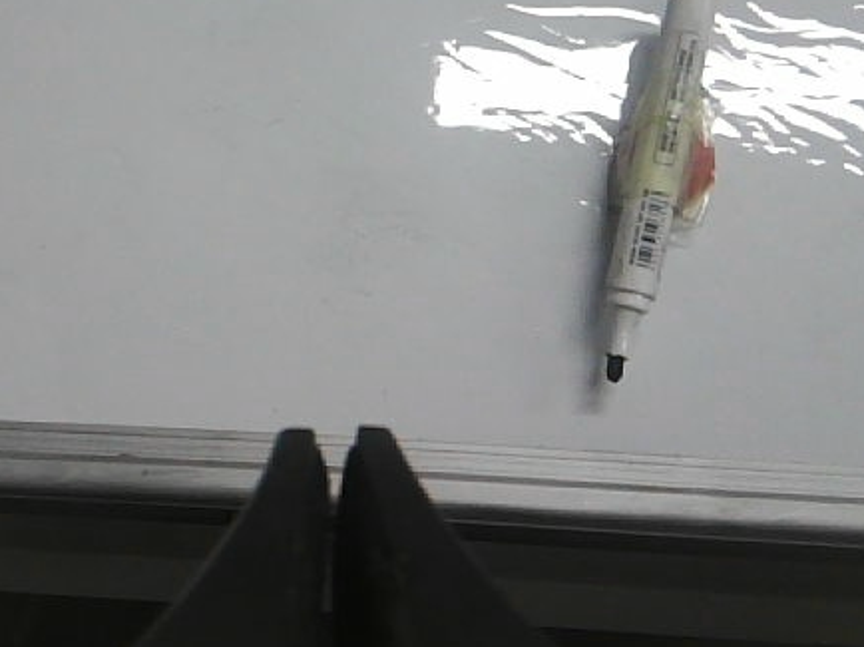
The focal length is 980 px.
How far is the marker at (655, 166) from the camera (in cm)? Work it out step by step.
Real span ~ 3.0 cm
Opposite edges: (615, 163), (712, 171)
Span in pixels = sqrt((712 - 615)**2 + (171 - 163)**2) = 97 px
Distance = focal length * real span / span in pixels = 980 * 3.0 / 97 = 30.3 cm
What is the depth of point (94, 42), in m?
0.338
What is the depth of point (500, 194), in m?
0.317
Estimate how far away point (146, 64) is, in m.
0.335
